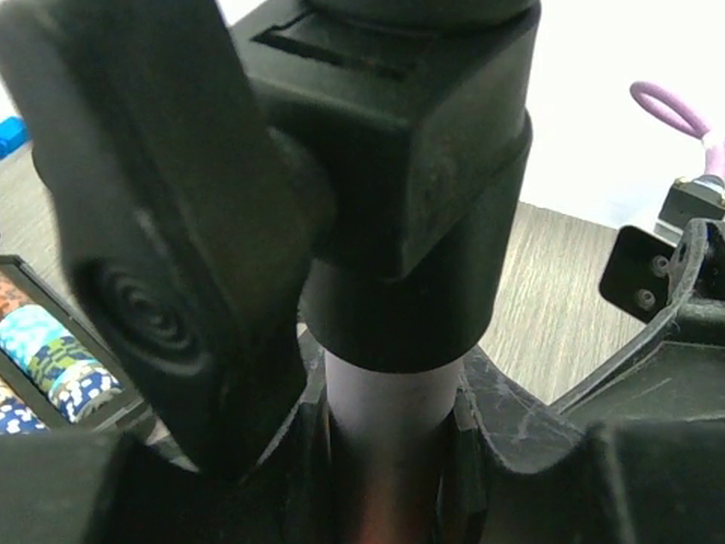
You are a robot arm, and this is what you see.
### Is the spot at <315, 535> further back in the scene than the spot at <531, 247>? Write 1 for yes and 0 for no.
0

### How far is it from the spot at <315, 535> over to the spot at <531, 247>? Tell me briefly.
approx 584mm

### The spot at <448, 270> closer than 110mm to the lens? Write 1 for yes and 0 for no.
1

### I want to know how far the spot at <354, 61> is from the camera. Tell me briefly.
61mm.

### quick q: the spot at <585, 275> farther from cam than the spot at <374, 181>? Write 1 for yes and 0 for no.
1

